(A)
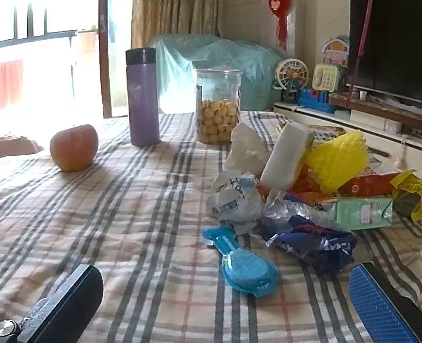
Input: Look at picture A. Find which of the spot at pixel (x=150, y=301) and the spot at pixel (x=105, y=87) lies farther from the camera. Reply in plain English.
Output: That's the spot at pixel (x=105, y=87).
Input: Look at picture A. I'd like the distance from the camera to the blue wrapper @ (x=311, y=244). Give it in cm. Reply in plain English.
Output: Approximately 25.5 centimetres.
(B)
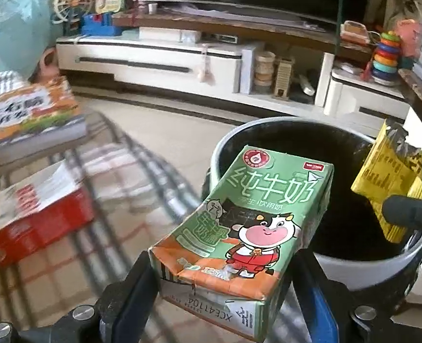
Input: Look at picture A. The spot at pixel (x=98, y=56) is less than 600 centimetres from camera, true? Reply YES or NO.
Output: YES
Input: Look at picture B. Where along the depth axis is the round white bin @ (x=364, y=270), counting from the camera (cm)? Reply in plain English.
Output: 16.3 centimetres from the camera.
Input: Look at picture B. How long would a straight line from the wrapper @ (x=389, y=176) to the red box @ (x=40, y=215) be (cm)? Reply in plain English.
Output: ~23.2 centimetres
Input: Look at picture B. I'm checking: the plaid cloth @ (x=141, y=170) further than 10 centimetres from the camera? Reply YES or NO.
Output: YES
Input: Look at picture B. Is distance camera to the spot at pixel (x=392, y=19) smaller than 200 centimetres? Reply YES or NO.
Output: YES
